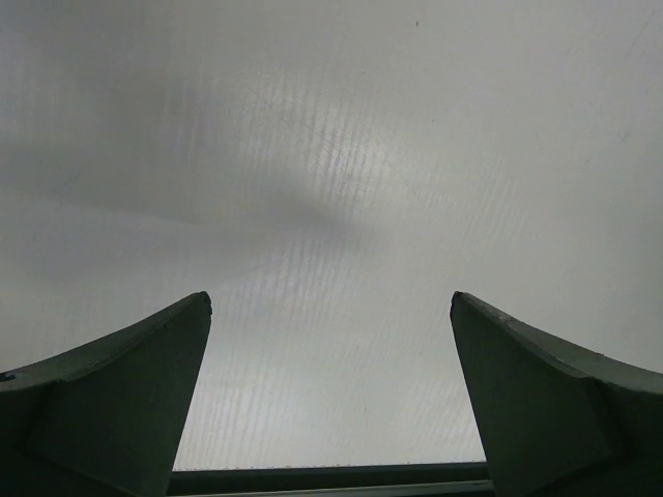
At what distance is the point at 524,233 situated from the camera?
220mm

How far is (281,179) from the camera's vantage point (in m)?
0.173

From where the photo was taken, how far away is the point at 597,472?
2.69 inches

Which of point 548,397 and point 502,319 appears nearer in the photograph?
point 548,397

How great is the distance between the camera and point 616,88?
0.670 feet

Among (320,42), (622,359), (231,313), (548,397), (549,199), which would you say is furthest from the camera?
(622,359)

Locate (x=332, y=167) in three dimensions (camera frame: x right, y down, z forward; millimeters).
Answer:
(1, -39, 177)

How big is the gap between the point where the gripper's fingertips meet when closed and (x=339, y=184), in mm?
59

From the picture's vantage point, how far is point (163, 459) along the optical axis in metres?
0.110

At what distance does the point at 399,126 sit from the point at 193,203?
0.094 meters

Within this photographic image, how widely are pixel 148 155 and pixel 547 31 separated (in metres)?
0.184

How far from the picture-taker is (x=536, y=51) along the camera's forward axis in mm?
185

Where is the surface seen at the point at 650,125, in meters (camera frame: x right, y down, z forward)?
(0.177, -0.072, 0.219)

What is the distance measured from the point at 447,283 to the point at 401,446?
11.0 cm

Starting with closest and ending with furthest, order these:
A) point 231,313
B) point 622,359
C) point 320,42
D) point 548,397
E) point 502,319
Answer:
point 548,397
point 502,319
point 320,42
point 231,313
point 622,359

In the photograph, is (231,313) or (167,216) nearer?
(167,216)

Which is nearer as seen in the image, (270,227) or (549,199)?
(270,227)

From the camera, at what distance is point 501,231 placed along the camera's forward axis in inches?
8.45

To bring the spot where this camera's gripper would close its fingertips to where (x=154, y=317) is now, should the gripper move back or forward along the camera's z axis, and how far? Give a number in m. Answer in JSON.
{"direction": "back", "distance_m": 0.032}

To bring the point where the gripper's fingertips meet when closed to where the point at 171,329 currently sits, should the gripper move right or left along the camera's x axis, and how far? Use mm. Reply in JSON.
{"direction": "left", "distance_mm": 43}

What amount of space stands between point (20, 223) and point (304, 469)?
7.44 inches

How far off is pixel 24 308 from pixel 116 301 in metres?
0.033

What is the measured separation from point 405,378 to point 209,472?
0.118 metres

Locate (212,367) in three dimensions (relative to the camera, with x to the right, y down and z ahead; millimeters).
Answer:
(-56, 52, 194)

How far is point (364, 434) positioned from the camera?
0.781 feet

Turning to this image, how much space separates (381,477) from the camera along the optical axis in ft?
0.843

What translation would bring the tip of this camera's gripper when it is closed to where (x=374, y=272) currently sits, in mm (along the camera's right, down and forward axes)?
(24, -9, 52)
